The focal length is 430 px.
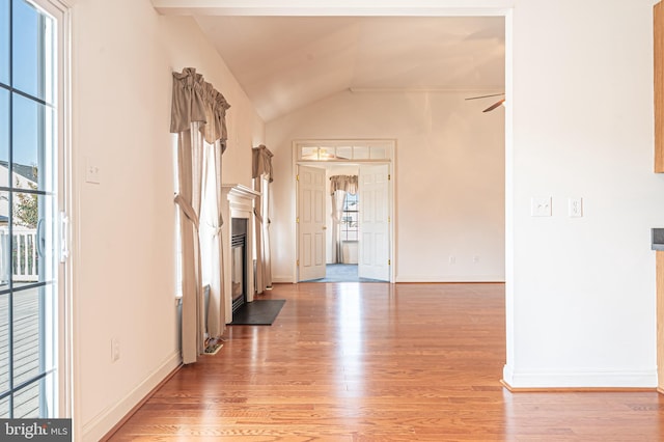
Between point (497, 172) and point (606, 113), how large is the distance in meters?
4.62

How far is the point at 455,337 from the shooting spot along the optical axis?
3875mm

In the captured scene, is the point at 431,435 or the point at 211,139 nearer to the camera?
the point at 431,435

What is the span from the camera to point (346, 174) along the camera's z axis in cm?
1098

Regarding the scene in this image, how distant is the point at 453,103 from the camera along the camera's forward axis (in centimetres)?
725

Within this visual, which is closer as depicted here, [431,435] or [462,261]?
[431,435]

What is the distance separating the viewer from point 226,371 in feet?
9.86

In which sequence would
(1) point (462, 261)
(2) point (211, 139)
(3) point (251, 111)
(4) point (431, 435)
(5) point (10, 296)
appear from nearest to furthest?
1. (5) point (10, 296)
2. (4) point (431, 435)
3. (2) point (211, 139)
4. (3) point (251, 111)
5. (1) point (462, 261)

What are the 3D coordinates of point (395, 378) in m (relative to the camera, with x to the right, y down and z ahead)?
(0.43, 1.06, 2.88)

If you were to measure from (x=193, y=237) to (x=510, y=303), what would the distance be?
2.25 metres

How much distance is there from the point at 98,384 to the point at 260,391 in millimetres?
951

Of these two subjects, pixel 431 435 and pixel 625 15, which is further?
pixel 625 15

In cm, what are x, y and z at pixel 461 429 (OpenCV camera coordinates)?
(66, 106, 218)

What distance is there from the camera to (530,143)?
2.75 m

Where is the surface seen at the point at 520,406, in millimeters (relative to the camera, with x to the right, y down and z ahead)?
(1083, 1065, 2461)

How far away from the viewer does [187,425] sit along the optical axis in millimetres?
2221

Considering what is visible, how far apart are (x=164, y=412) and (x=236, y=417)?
415mm

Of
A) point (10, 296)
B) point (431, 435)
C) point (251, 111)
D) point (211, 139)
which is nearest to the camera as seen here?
point (10, 296)

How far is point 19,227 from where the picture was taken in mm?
1634

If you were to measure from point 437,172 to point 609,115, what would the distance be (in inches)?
177

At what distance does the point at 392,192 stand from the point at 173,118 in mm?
4703

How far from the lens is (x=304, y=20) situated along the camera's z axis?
13.3 feet

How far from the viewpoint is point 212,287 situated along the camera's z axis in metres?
3.77
